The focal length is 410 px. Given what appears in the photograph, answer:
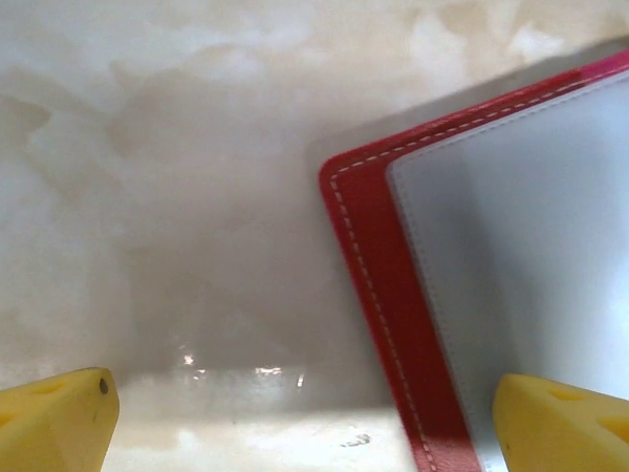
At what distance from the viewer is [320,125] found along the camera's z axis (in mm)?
90

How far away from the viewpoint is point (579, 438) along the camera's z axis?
68mm

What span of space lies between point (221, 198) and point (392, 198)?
1.49 inches

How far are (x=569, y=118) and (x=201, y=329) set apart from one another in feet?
0.311

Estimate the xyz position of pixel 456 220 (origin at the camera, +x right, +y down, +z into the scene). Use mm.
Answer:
(31, -3, 92)

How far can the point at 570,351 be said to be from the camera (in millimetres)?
99

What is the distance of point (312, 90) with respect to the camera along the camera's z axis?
0.089 m

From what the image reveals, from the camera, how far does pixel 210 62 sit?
0.086 meters

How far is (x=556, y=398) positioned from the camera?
7.9 centimetres

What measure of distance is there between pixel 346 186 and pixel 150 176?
4.3cm

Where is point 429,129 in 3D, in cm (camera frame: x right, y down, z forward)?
(2.5, -2.3, 8.9)

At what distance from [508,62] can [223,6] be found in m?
0.062

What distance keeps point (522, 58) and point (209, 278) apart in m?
0.085

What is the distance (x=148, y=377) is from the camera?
0.326 feet

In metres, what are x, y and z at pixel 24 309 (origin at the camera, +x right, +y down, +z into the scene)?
(-0.068, 0.017, 0.094)

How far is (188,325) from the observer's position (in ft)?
0.319

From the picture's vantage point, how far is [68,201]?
3.54 inches
